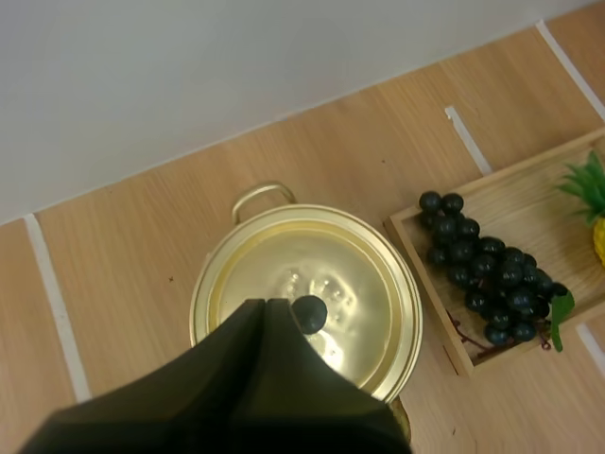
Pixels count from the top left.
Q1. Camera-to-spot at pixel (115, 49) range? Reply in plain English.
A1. Maybe 23.2 cm.

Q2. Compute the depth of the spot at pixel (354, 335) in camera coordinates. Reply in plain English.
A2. The camera is 27.6 cm from the spot at pixel (354, 335).

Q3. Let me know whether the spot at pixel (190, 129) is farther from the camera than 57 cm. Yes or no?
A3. No.

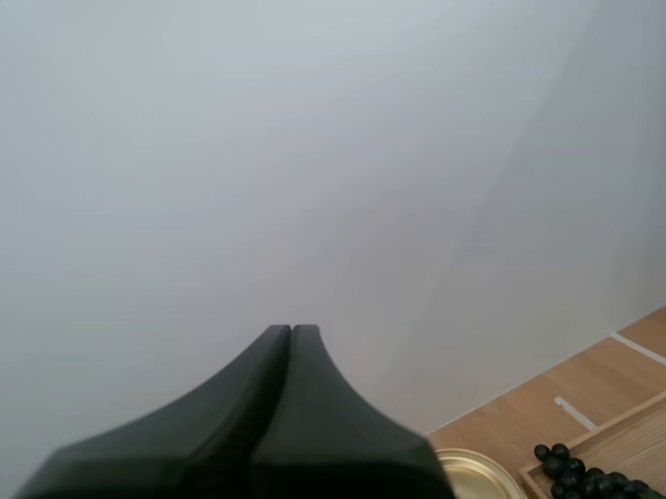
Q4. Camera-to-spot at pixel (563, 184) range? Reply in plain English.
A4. Maybe 60.8 cm.

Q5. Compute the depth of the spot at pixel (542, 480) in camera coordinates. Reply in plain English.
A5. The camera is 51.8 cm from the spot at pixel (542, 480).

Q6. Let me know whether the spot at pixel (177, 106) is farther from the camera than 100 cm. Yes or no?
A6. No.

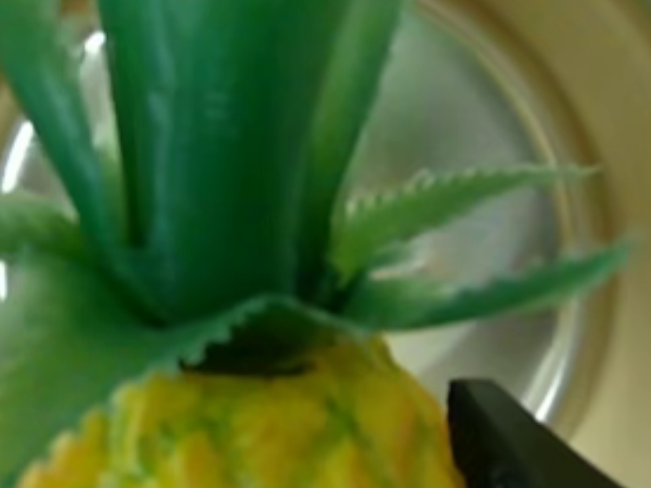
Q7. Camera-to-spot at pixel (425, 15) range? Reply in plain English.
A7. Maybe 17.5 cm.

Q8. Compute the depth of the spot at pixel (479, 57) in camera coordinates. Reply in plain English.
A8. The camera is 17.4 cm from the spot at pixel (479, 57).

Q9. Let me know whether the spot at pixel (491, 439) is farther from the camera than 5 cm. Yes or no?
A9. Yes.

